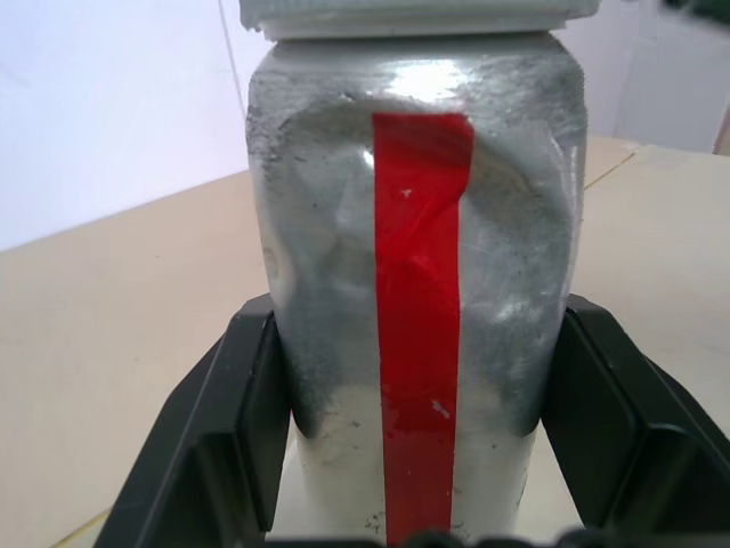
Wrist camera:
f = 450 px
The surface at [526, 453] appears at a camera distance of 8.6cm.
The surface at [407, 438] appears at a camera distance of 7.3cm.
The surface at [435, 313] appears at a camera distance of 6.2cm.
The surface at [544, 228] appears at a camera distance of 6.1cm.
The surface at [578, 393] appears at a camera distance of 7.1cm.
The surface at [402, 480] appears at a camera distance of 7.8cm.
